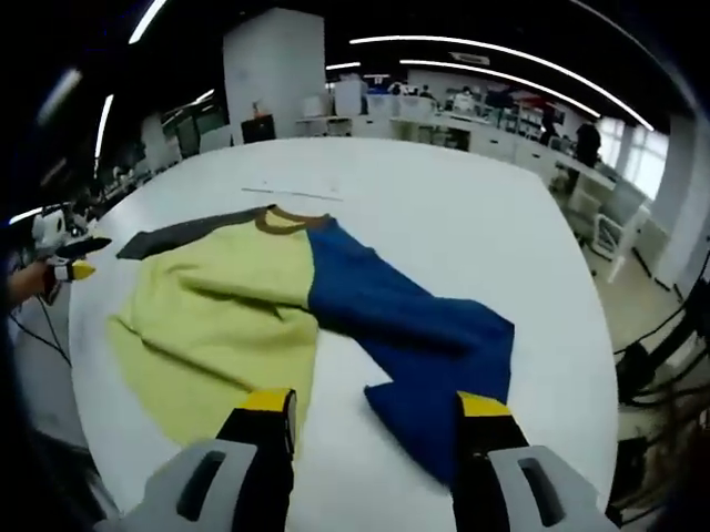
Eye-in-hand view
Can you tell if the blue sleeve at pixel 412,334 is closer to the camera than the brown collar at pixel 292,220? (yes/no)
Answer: yes
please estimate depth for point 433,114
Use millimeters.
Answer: About 1729 mm.
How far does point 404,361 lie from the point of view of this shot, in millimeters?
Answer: 179 mm, roughly.
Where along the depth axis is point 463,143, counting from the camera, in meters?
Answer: Around 3.741 m.
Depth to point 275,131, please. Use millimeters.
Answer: About 2179 mm from the camera.
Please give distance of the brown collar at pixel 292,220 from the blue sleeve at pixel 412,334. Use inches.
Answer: Best guess: 10.1 in.
